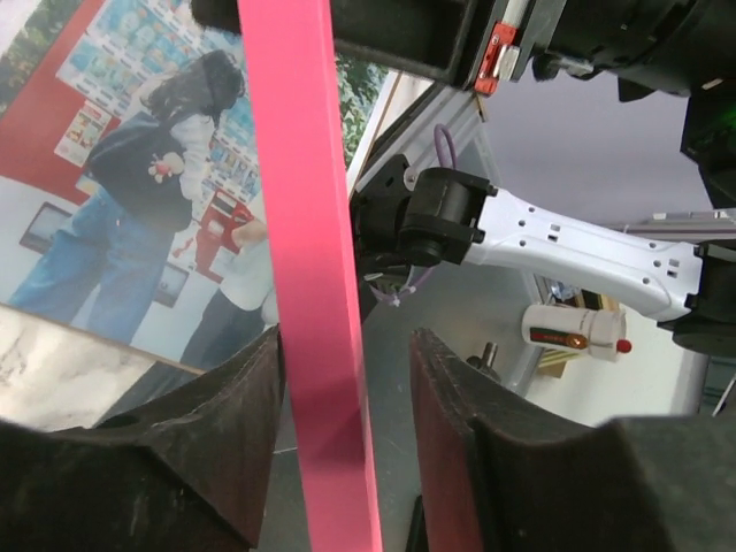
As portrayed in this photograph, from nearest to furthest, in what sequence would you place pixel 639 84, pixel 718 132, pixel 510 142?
1. pixel 718 132
2. pixel 639 84
3. pixel 510 142

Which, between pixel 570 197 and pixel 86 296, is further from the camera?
pixel 570 197

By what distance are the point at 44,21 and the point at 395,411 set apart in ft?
1.666

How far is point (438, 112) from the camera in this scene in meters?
0.609

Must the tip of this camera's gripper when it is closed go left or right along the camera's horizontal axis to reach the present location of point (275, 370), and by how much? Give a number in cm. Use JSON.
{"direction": "left", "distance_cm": 2.0}

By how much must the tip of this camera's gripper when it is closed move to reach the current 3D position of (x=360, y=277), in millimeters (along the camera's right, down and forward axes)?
(-6, -23, 365)

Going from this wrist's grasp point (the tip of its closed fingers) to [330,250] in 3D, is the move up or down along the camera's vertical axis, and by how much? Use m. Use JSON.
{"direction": "up", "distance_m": 0.027}

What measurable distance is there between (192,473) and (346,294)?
0.067 m

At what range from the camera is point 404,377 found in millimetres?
593

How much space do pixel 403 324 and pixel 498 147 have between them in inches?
13.27

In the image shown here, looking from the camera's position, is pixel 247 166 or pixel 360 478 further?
pixel 247 166

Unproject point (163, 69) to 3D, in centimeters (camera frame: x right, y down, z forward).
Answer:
(-15.6, -16.0, 33.6)

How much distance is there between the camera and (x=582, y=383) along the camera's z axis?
209.3 centimetres

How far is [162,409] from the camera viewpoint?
0.080 m

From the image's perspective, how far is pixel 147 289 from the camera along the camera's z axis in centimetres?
34.2

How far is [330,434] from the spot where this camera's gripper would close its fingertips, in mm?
32

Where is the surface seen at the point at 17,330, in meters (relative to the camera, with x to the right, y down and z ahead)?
(-0.229, 0.032, 0.289)

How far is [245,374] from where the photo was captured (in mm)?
99

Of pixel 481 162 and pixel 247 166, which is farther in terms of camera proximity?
pixel 481 162

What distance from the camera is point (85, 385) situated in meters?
0.320

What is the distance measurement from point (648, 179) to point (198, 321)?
615 millimetres

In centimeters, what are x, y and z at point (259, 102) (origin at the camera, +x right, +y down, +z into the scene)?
(-2.8, -4.5, 11.4)

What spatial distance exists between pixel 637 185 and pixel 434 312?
34.4 cm

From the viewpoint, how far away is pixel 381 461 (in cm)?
57.1

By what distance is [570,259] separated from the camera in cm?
39.1

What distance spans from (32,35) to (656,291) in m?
0.493

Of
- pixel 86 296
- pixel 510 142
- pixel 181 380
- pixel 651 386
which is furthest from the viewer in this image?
pixel 651 386
